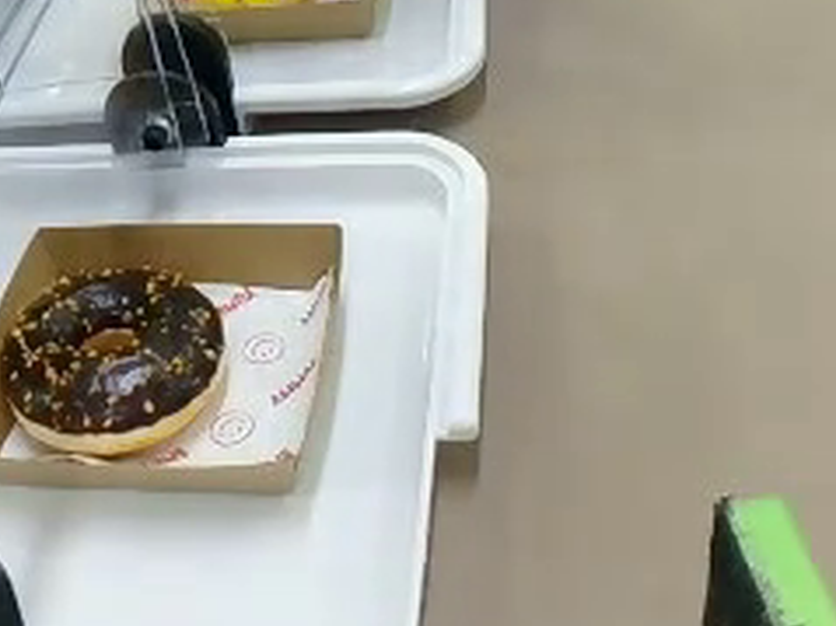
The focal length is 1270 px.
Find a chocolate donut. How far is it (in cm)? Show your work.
Location: (117, 361)
Edges: (1, 363), (222, 363)
Apparent span = 222 − 1 = 221 px
Physical span ≈ 9.2 cm
Distance from the camera = focal length × physical span / apparent span = 1270 × 9.2 / 221 = 52.9 cm
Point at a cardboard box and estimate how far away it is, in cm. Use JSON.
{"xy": [264, 257], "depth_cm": 55.3}
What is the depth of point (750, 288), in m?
0.519
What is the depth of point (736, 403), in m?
0.474
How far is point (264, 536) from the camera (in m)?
0.458
